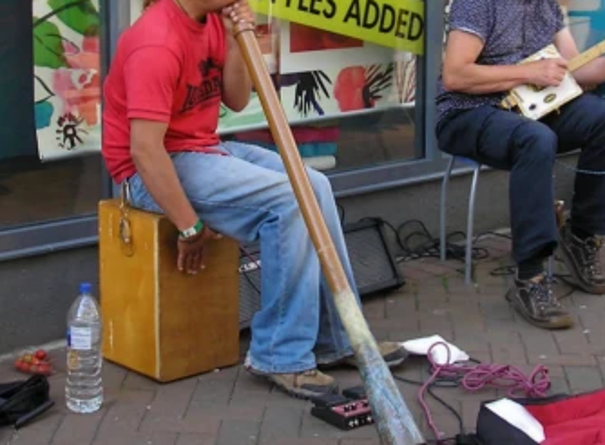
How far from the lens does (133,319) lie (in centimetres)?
483

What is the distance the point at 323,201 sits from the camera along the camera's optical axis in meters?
4.87

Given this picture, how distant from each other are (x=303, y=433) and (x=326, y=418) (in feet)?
0.33

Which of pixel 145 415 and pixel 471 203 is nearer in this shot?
pixel 145 415

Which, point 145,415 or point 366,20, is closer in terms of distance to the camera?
point 145,415

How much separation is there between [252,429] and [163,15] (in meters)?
1.33

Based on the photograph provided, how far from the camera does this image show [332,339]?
16.3 feet

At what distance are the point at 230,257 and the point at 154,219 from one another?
0.34 m

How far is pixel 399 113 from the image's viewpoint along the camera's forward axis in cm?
655

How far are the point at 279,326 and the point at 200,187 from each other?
52 cm

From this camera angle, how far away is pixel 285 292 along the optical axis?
4.72 m

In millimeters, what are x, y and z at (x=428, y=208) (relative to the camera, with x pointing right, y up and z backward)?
(559, 61, -6496)

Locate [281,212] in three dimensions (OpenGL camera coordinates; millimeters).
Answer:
(-66, 32, -4650)

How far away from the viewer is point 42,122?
5447mm

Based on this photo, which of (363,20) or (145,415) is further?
(363,20)

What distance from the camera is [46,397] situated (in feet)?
15.0

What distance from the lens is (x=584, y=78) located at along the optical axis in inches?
233

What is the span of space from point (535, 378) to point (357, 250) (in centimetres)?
120

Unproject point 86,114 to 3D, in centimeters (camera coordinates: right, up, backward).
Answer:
(-82, 41, -554)

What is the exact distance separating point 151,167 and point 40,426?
2.78 feet

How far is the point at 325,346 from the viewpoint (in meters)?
4.97
